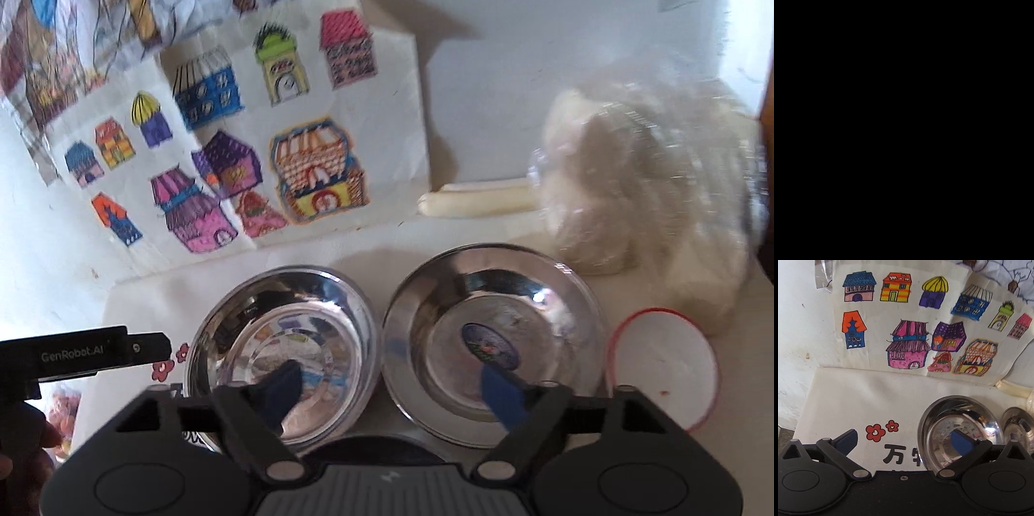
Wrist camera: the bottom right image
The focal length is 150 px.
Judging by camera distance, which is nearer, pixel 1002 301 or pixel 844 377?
pixel 1002 301

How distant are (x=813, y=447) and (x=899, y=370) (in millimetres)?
248

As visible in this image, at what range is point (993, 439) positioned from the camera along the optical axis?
224 millimetres

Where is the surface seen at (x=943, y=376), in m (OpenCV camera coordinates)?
(0.082, -0.026, 0.315)

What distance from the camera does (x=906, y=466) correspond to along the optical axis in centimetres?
20.4

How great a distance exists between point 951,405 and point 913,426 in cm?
7.7

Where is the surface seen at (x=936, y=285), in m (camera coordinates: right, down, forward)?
(0.042, -0.144, 0.167)

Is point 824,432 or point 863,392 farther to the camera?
point 863,392

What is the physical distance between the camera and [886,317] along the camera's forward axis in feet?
0.701

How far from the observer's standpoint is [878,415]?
24.9 centimetres

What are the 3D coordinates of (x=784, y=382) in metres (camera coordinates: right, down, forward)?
(-0.373, -0.022, 0.339)

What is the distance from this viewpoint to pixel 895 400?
272 mm

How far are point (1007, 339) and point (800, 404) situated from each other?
0.641m

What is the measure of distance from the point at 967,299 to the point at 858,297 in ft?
0.534

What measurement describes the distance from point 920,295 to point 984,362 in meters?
0.193

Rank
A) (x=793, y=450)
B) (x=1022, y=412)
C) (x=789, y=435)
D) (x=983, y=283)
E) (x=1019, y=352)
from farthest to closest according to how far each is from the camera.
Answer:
(x=789, y=435), (x=1022, y=412), (x=1019, y=352), (x=983, y=283), (x=793, y=450)

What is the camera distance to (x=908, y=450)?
0.724 feet

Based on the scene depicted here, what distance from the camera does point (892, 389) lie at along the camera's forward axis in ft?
0.932

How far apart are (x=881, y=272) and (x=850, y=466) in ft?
0.708

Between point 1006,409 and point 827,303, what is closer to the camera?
point 827,303

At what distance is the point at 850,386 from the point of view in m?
0.275

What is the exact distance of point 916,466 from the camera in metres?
0.207

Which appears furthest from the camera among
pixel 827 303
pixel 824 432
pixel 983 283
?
pixel 824 432
